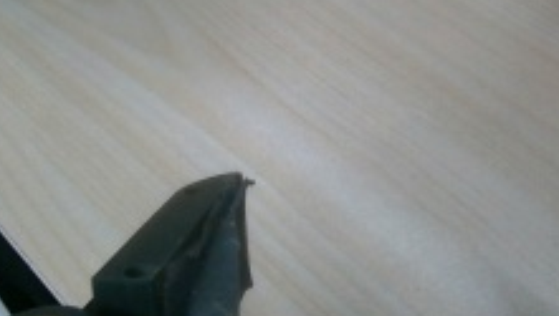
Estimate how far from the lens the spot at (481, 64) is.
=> 15 cm
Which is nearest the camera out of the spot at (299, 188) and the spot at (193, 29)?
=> the spot at (299, 188)
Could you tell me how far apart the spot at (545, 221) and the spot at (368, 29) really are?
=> 8 cm
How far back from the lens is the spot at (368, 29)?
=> 17 cm
